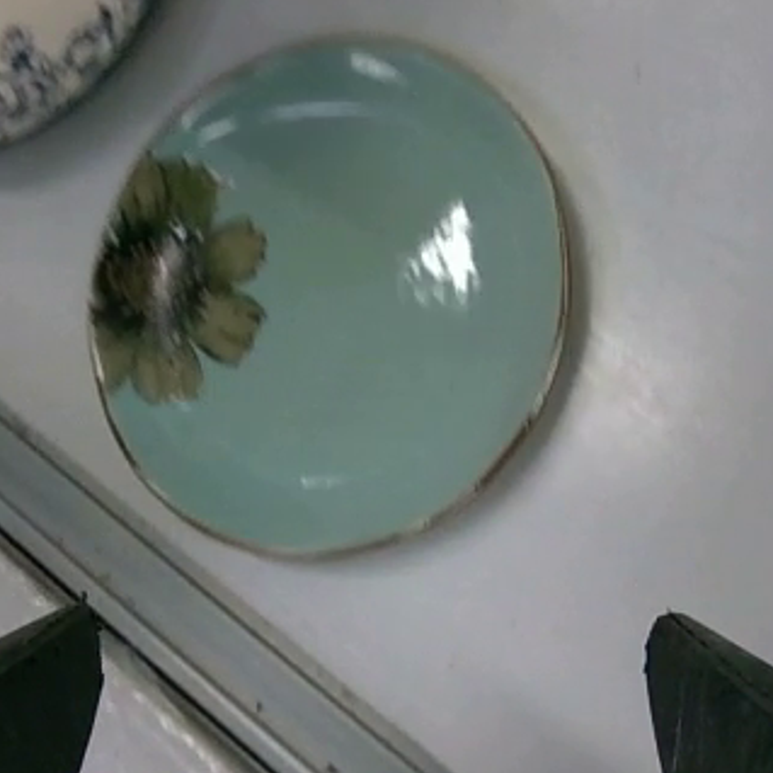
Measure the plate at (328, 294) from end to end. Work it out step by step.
Physical size ≈ 19.6 cm
Edges: (328, 42), (328, 553)
Apparent size = 553 - 42 = 511 px
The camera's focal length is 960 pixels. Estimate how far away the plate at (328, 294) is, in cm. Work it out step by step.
Depth = focal length · physical size / apparent size = 960 · 19.6 / 511 = 36.8 cm
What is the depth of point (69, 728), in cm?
13.6
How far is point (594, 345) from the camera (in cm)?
34.9
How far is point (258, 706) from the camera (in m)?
0.393
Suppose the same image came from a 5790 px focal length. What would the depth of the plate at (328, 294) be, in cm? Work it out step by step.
Depth = focal length · physical size / apparent size = 5790 · 19.6 / 511 = 222.1 cm
